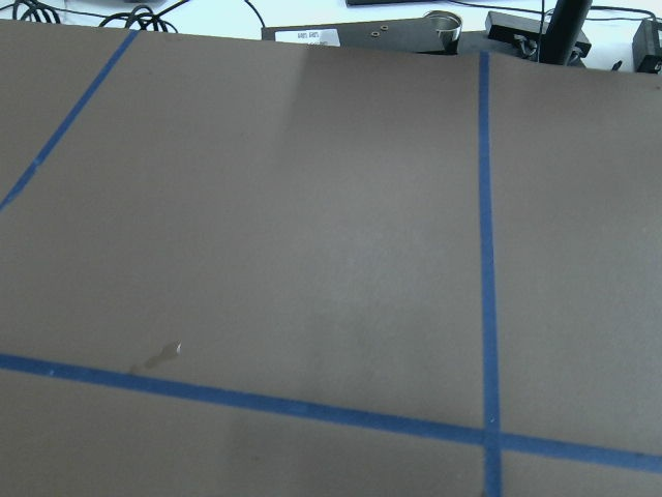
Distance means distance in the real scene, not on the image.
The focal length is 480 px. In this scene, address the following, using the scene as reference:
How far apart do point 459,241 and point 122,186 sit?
0.951 feet

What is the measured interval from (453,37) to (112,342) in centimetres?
55.2

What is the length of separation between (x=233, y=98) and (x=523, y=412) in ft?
1.262

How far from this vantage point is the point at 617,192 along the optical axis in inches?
16.31

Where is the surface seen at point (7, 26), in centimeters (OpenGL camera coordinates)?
(-38.7, 26.3, -56.7)

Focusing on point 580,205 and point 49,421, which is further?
point 580,205

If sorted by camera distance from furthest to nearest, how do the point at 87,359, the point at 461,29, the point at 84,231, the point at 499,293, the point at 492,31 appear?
1. the point at 461,29
2. the point at 492,31
3. the point at 84,231
4. the point at 499,293
5. the point at 87,359

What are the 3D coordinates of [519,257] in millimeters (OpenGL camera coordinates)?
(147, -8, -374)

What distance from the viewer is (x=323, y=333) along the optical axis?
1.097 feet

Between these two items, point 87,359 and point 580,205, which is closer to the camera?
point 87,359

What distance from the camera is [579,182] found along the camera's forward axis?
42.1 cm

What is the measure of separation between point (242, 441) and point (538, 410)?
0.614 ft

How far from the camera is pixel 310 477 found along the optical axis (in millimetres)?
281

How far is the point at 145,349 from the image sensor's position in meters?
0.327

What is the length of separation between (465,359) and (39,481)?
273 mm

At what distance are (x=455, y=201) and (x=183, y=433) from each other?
27.4 centimetres

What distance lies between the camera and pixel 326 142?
448mm

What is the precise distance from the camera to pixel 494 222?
394 mm

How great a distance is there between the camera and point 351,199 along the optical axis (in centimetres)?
40.8

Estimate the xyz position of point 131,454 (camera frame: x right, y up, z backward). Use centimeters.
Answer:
(-12.1, -12.5, -28.8)

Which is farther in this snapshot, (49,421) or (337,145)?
(337,145)

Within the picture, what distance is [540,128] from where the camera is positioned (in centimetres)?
46.1

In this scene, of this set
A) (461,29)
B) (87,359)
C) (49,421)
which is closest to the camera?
(49,421)
